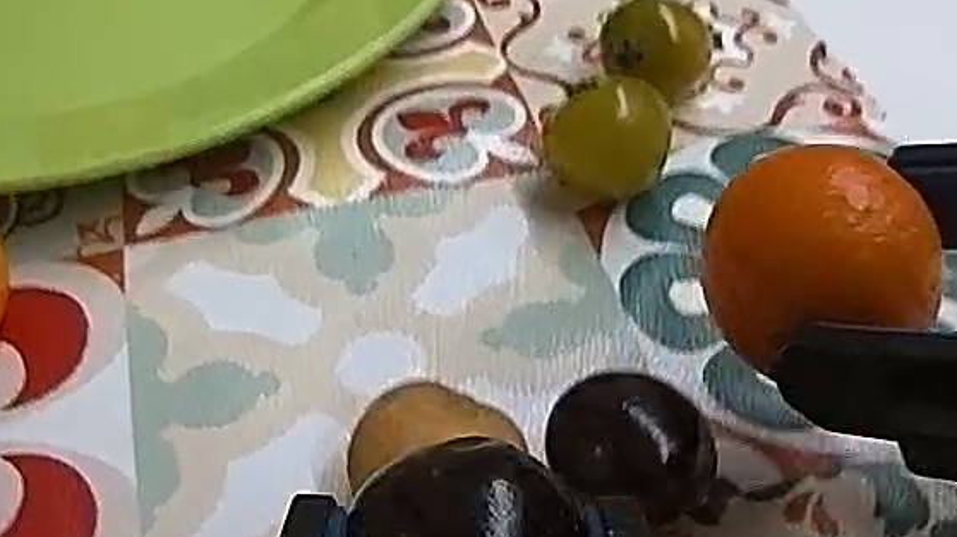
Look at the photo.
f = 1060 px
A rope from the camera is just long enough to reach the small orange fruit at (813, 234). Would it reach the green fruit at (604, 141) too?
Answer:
no
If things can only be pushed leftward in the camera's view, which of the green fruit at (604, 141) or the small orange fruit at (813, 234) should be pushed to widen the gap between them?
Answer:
the green fruit
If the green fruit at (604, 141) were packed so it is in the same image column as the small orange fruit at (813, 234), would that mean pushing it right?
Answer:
yes
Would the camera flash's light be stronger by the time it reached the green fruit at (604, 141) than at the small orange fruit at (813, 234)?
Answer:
no
